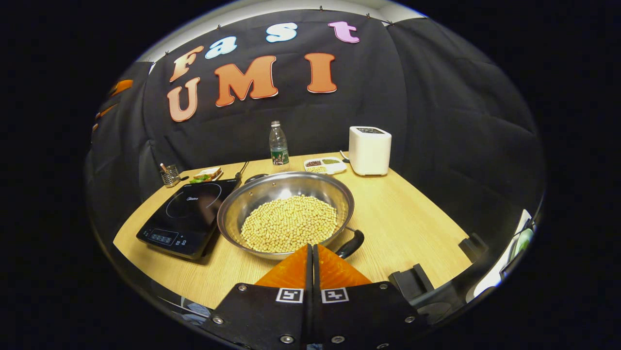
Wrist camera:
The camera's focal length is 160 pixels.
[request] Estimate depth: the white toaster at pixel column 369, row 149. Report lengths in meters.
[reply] 0.454 m.
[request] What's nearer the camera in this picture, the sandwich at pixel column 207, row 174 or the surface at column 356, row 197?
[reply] The surface at column 356, row 197 is closer to the camera.
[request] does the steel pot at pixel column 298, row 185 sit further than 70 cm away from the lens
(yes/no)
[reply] no
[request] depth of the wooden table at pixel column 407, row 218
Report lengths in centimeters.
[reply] The camera is 28.6 cm from the wooden table at pixel column 407, row 218.
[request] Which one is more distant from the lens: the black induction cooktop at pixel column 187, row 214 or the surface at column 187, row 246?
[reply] The black induction cooktop at pixel column 187, row 214 is further.
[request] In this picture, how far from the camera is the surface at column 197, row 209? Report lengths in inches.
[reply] Maybe 12.2 in.
